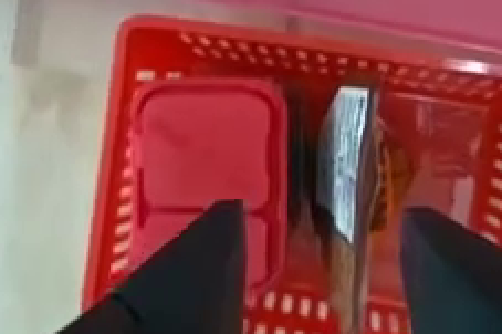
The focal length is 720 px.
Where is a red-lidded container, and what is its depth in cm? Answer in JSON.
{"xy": [211, 124], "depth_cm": 21.2}
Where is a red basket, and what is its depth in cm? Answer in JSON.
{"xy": [480, 116], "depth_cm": 28.2}
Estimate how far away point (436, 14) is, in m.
0.285
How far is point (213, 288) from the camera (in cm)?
7.7
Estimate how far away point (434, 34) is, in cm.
28.5
